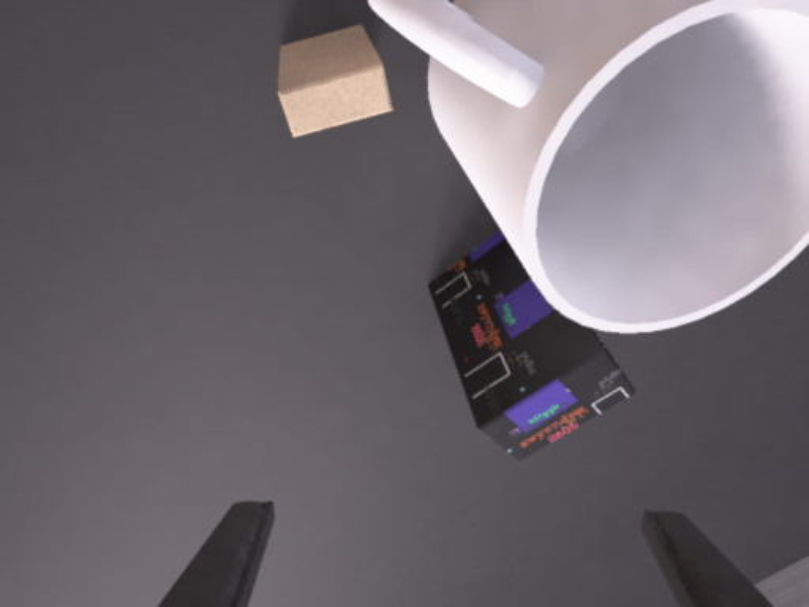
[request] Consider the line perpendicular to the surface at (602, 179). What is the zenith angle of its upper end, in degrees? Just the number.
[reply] 90
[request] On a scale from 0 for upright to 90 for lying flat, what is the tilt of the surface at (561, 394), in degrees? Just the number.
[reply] 90
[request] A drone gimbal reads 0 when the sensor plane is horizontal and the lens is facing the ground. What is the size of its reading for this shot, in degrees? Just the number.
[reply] 38
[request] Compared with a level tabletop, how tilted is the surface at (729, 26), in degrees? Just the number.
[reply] 90
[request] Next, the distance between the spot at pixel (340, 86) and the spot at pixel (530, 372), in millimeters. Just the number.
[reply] 109
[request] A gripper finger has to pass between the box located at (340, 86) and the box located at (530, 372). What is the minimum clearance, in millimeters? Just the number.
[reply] 91
